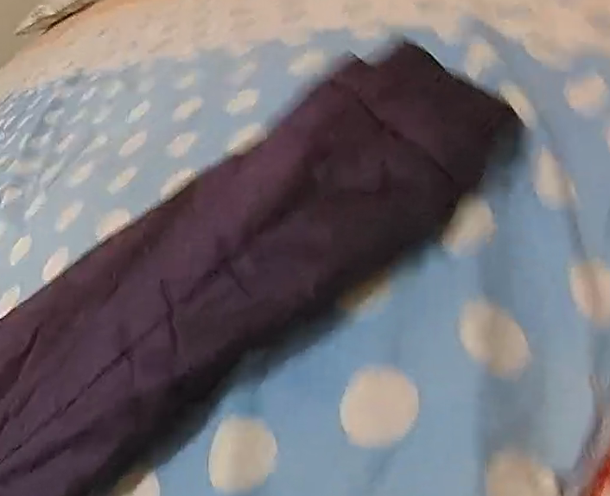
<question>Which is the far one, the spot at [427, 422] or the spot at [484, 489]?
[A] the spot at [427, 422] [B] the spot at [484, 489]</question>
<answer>A</answer>
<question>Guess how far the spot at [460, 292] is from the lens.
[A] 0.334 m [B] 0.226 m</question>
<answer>B</answer>
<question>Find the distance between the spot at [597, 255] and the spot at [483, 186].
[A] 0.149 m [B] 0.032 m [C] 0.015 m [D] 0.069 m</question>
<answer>D</answer>
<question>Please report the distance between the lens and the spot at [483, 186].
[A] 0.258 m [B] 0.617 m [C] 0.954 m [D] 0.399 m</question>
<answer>A</answer>
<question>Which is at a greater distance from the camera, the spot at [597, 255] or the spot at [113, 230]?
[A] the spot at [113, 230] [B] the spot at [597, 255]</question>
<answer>A</answer>
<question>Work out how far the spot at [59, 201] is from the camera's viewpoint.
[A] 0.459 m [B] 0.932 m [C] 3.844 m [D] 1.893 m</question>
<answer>A</answer>
